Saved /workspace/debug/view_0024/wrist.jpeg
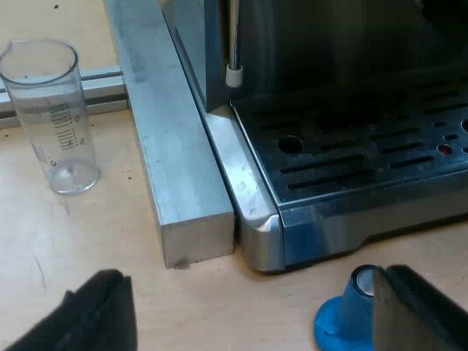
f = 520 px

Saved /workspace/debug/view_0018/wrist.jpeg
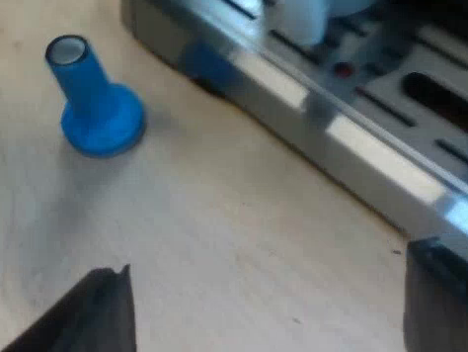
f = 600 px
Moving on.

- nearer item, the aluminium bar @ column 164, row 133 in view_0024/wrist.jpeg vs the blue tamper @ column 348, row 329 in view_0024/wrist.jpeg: the blue tamper
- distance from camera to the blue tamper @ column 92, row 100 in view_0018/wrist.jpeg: 13.5 inches
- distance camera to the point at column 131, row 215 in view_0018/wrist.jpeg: 13.7 inches
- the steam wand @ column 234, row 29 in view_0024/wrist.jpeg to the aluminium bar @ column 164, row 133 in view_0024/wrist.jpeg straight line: 3.8 inches
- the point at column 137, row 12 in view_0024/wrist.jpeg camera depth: 20.5 inches
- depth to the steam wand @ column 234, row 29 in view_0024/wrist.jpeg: 14.4 inches
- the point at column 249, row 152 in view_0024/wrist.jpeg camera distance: 15.3 inches
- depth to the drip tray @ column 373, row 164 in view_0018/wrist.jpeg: 11.4 inches
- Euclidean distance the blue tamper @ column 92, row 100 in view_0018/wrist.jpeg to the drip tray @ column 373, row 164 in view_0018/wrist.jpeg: 6.4 inches
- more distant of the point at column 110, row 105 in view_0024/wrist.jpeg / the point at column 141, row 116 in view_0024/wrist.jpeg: the point at column 110, row 105 in view_0024/wrist.jpeg
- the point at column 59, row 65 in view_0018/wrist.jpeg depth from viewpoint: 12.6 inches
